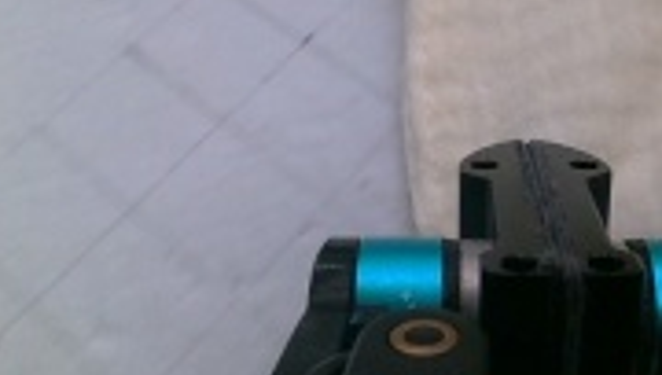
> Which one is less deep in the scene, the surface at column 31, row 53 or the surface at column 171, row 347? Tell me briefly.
The surface at column 171, row 347, I think.
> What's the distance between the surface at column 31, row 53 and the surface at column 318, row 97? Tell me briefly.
About 5.2 cm apart.
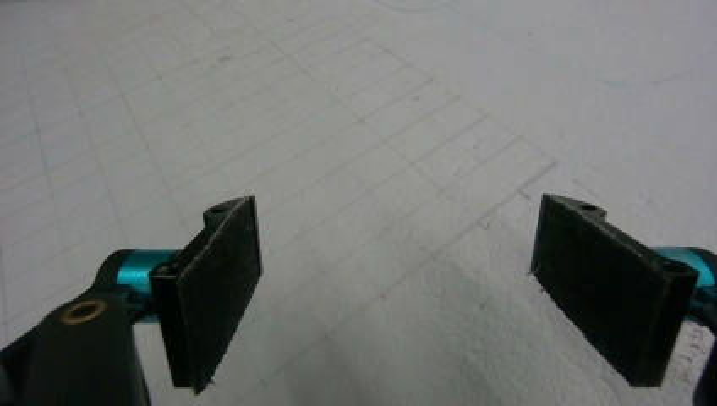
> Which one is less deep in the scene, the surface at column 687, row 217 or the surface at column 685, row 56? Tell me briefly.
The surface at column 687, row 217, I think.
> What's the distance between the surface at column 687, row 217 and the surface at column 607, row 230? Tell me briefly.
About 9.5 cm apart.
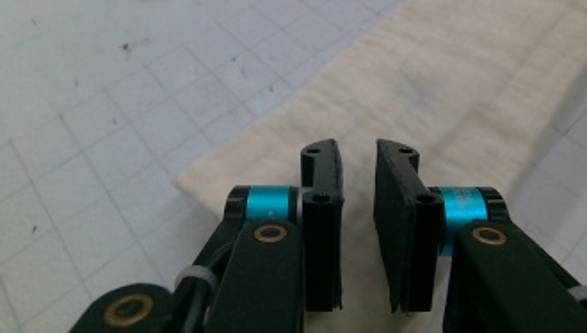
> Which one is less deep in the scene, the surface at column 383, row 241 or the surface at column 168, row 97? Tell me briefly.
The surface at column 383, row 241, I think.
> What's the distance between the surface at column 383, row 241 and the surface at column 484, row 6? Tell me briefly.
About 12.5 cm apart.
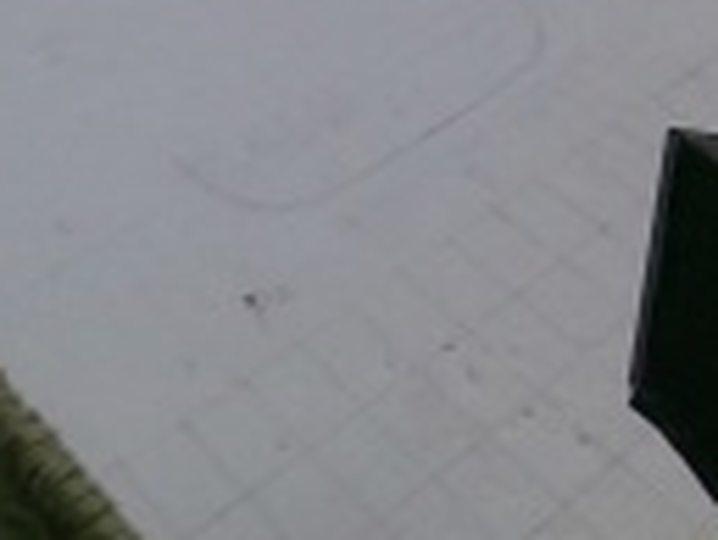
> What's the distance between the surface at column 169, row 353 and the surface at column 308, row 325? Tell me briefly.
About 3.8 cm apart.
